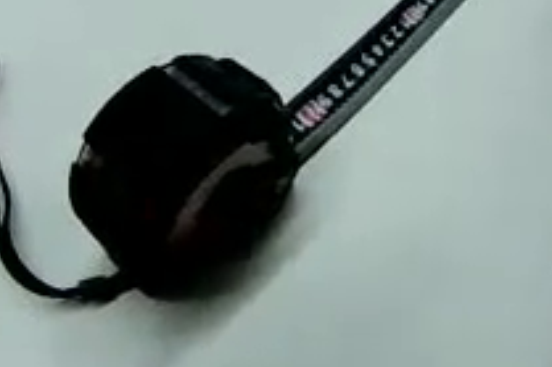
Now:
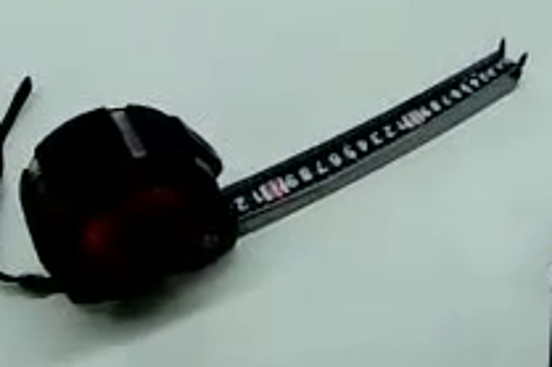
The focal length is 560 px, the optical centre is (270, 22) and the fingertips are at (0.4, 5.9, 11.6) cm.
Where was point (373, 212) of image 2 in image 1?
[407, 119]
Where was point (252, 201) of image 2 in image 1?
[294, 131]
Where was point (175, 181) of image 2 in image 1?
[261, 133]
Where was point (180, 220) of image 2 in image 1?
[259, 174]
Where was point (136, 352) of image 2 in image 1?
[243, 330]
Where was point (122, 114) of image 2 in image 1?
[175, 70]
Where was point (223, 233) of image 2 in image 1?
[289, 173]
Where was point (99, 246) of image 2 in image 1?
[190, 227]
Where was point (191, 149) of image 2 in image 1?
[262, 92]
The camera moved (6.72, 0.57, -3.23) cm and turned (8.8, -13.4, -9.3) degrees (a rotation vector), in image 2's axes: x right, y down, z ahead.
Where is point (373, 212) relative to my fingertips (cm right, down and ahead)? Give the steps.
Same point in image 1: (407, 119)
Lens distortion: large, but it mostly cancels out here
Corrected for the turn = (407, 119) rotated by (-8.8, 13.4, 9.3) degrees = (539, 260)
Shift in x = 539 − 373 = 166 px
Pixels from centre = 539 − 270 = 269 px
Depth = (focal length × move right − pixels from centre × move ahead) ÷ shift = (560 × 6.72 − 269 × (-3.23)) ÷ 166 = (3763.2 − (-868.87)) ÷ 166 = 4632.07 ÷ 166 = 27.9 cm
Right of the camera ≈ 5.4 cm
Down from the camera ≈ 10.0 cm
Offset = (right, down, depth) − fingertips = (5.4, 10.0, 27.9) − (0.4, 5.9, 11.6) = (5.0, 4.1, 16.3) cm
Between the fingers? no
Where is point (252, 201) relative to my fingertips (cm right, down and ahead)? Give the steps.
Same point in image 1: (294, 131)
Lens distortion: small
Corrected for the turn = (294, 131) rotated by (-8.8, 13.4, 9.3) degrees = (406, 243)
Shift in x = 406 − 252 = 154 px
Pixels from centre = 406 − 270 = 136 px
Depth = (focal length × move right − pixels from centre × move ahead) ÷ shift = (560 × 6.72 − 136 × (-3.23)) ÷ 154 = (3763.2 − (-439.28)) ÷ 154 = 4202.48 ÷ 154 = 27.3 cm
Right of the camera ≈ -0.9 cm
Down from the camera ≈ 9.1 cm
Offset = (right, down, depth) − fingertips = (-0.9, 9.1, 27.3) − (0.4, 5.9, 11.6) = (-1.3, 3.2, 15.7) cm
Between the fingers? no
